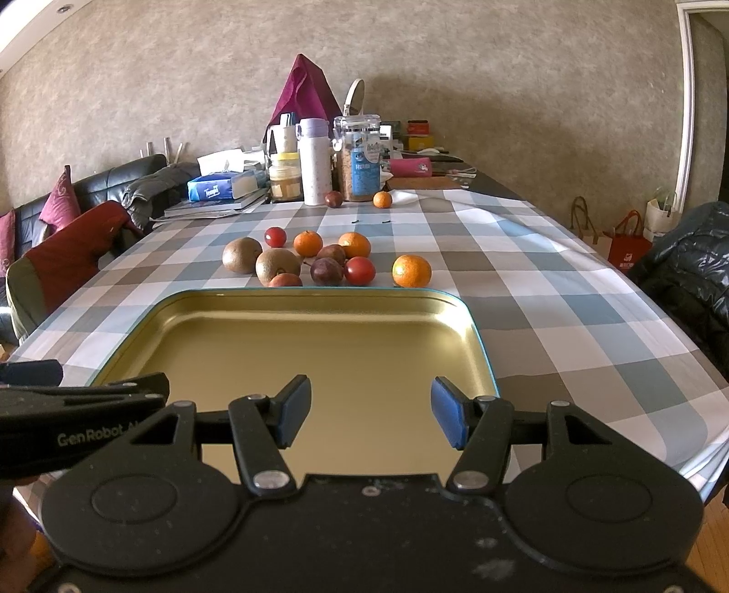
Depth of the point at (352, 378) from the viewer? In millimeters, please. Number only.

269

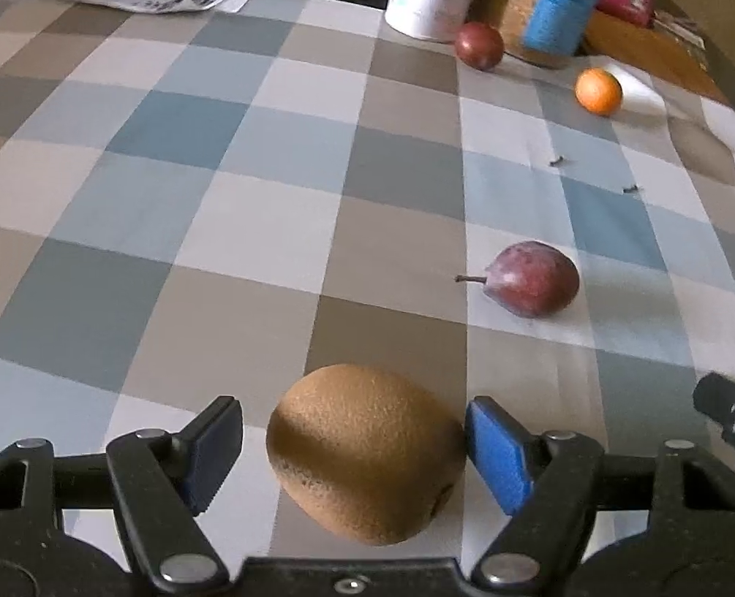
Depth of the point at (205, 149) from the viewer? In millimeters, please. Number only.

275

